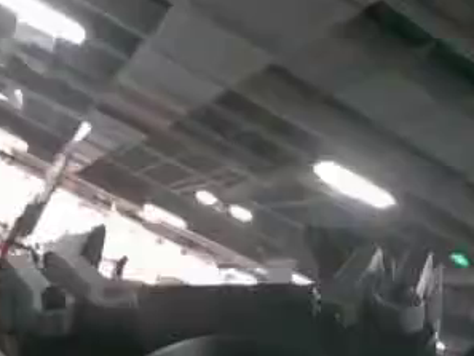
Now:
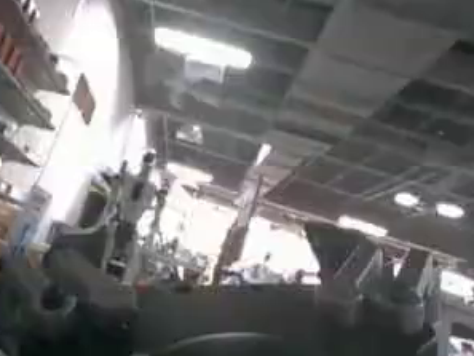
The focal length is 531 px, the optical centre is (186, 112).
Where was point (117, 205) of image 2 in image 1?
out of view
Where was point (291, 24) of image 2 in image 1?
[129, 11]
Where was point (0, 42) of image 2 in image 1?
out of view
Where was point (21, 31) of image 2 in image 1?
out of view
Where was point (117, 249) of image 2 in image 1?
out of view
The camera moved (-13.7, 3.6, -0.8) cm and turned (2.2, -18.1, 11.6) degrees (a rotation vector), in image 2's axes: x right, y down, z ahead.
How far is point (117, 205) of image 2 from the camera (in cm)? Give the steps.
Same point in image 1: out of view, so can't triangulate
Estimated depth ≈ 533.6 cm
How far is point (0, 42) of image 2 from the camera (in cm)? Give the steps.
Same point in image 1: out of view, so can't triangulate
Estimated depth ≈ 289.1 cm
